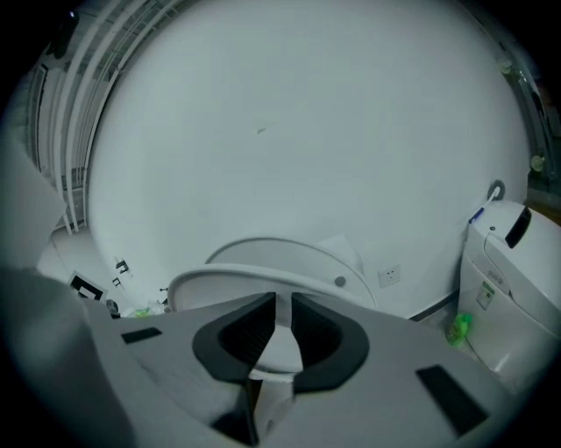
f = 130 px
1. The wall socket — depth in inches? Leave out the unit. Answer 'n/a' if you can't see it.
15.1
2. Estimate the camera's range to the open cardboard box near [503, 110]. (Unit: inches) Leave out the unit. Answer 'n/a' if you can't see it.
n/a
3. Between the lid near [280, 254] and the spot at [261, 248], what's the distance in inches? Leave out the unit. Answer 'n/a' if you can't see it.
1.1
